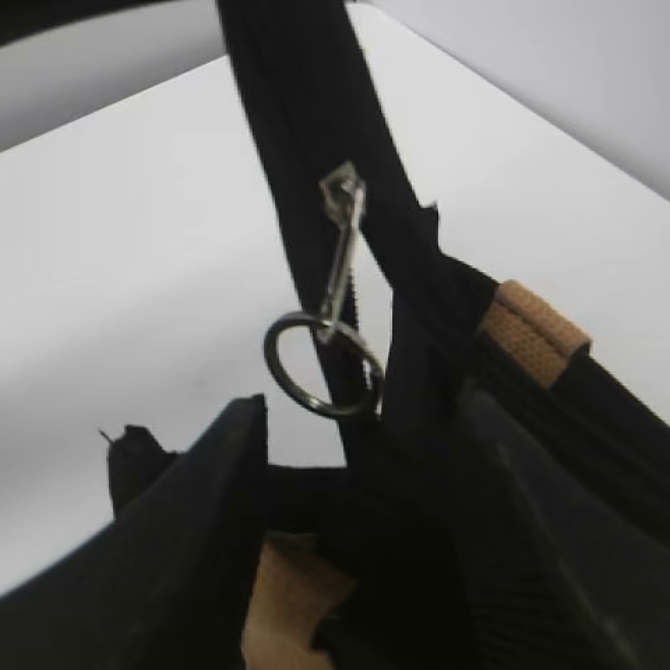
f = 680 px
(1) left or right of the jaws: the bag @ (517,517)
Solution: To reach the bag @ (517,517), the hand has to go right.
